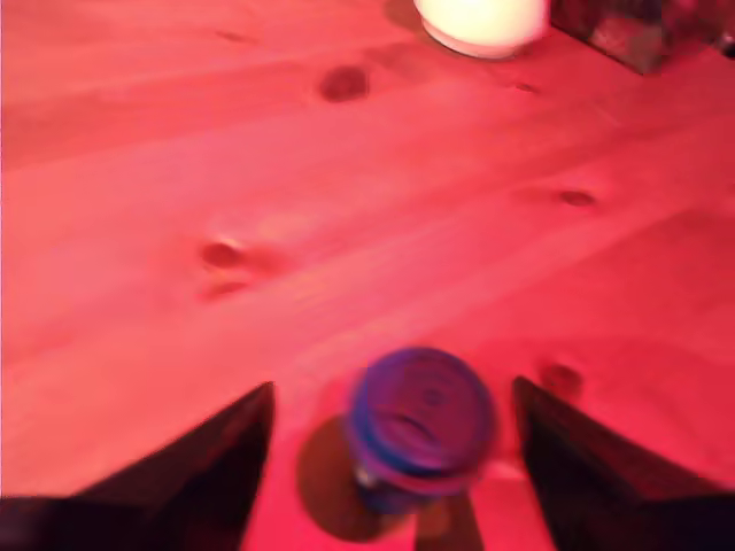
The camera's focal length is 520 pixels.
Input: For this image, determine the depth of the point at column 60, row 444. Use inches.
Output: 5.5
Input: The point at column 570, row 68 — depth (inches)?
Output: 13.4
Input: When you look at this picture and think about how far things are from the camera, which would you say is nearer, the point at column 203, row 503 or the point at column 603, row 333?
Output: point at column 203, row 503
Input: Please determine how far apart the point at column 648, row 435 and the point at column 203, row 503 are. Use inches.
Output: 5.7
